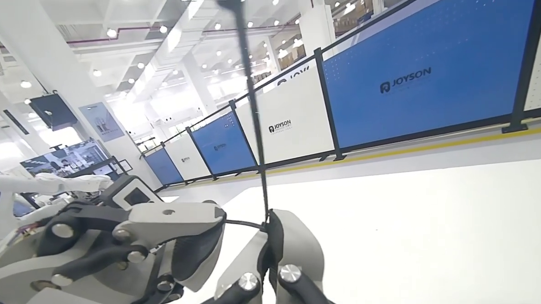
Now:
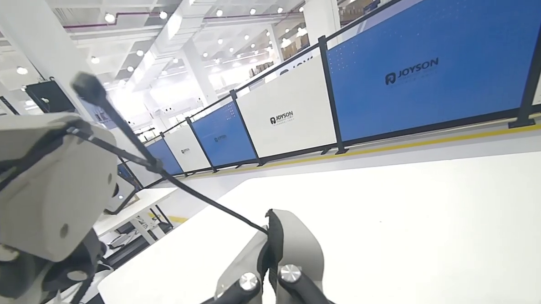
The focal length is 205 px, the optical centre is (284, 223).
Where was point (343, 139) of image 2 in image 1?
[340, 146]
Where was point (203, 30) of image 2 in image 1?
[202, 42]
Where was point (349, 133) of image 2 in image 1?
[346, 140]
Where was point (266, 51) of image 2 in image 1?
[263, 61]
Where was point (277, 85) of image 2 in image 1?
[275, 94]
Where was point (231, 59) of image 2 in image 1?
[229, 70]
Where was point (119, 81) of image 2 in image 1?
[120, 93]
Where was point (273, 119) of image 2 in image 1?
[271, 128]
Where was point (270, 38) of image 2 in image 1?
[267, 49]
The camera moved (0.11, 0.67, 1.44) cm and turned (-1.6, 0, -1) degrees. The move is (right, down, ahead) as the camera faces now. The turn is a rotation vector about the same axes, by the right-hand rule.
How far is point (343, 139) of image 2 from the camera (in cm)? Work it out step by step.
Same point in image 1: (340, 146)
Lens distortion: small
Corrected for the turn = (340, 146) rotated by (1.6, 0, 1) degrees = (342, 140)
Disparity in x = 342 − 343 = -1 px, too small to triangulate
Estimated depth ≈ 198.0 cm
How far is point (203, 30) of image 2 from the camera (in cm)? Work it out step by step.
Same point in image 1: (202, 42)
Lens distortion: small
Corrected for the turn = (202, 42) rotated by (1.6, 0, 1) degrees = (203, 30)
Disparity in x = 203 − 203 = 0 px, too small to triangulate
Estimated depth ≈ 437.4 cm
